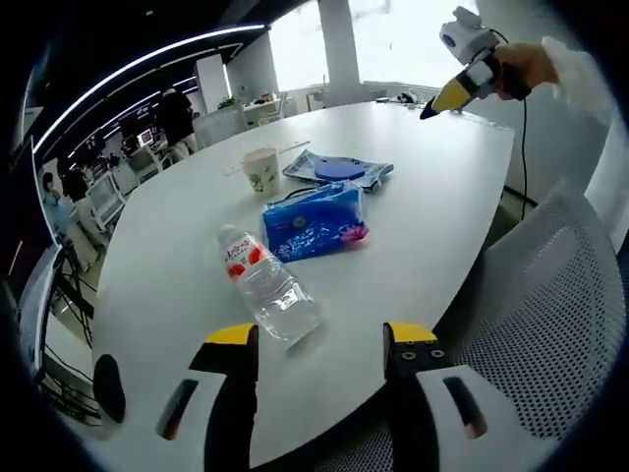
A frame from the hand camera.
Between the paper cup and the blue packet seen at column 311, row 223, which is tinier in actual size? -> paper cup
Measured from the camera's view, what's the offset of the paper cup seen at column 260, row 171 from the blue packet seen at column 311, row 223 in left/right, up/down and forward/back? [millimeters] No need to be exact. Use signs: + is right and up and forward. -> (-96, +99, +81)
